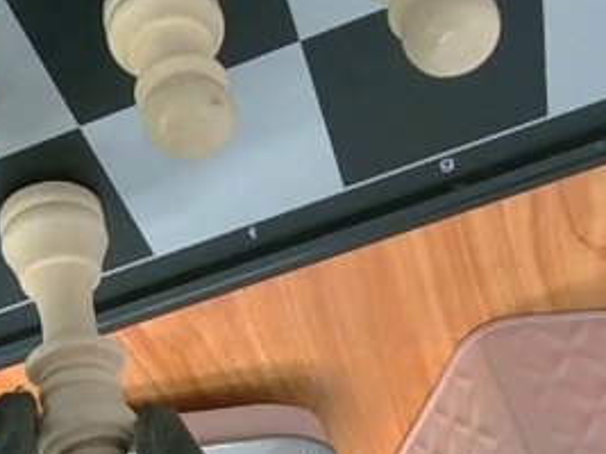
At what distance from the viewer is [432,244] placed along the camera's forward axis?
0.229 m

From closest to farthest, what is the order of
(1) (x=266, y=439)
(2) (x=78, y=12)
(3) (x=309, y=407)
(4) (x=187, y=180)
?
(2) (x=78, y=12)
(4) (x=187, y=180)
(1) (x=266, y=439)
(3) (x=309, y=407)

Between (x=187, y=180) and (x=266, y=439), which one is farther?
(x=266, y=439)

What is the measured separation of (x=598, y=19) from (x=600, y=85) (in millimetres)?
15

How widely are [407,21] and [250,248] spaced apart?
0.070 meters

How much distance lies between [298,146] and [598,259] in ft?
0.365

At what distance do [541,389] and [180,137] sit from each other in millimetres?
153

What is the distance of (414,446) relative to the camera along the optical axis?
0.952ft

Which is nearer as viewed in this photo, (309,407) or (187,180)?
(187,180)

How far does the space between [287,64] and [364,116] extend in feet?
0.062

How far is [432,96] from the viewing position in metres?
0.165

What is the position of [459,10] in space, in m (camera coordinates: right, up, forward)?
(0.017, 0.025, 0.119)

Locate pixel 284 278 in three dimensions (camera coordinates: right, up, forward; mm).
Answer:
(-5, -12, 225)

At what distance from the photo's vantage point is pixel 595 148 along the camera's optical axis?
0.182 m

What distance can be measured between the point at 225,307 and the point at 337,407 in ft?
0.204

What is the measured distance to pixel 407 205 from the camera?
0.182 metres

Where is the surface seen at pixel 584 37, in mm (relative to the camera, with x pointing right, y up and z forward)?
(43, 29, 164)

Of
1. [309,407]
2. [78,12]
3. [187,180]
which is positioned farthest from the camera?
[309,407]

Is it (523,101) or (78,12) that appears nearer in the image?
(78,12)

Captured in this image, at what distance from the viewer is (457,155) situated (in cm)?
17.7

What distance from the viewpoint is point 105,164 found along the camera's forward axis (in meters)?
0.156

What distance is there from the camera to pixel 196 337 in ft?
0.764

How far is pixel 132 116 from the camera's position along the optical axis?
15.1cm
